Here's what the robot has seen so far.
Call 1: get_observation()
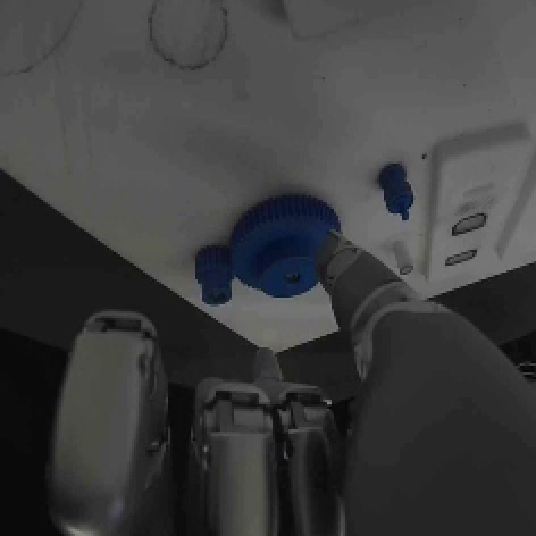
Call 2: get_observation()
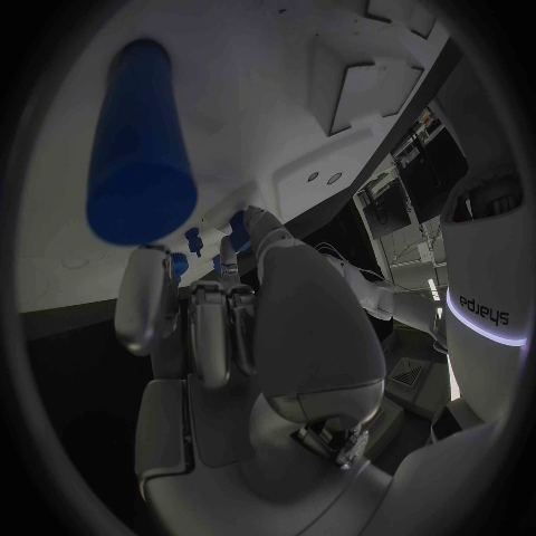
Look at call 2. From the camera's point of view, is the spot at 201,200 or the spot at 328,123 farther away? The spot at 201,200.
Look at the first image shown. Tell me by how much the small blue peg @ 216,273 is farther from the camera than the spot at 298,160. 1.1 in.
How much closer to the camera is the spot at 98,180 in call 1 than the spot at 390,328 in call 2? 40.4 in.
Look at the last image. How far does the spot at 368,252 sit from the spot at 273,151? 55.7 in.
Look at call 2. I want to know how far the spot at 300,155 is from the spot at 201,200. 3.4 in.
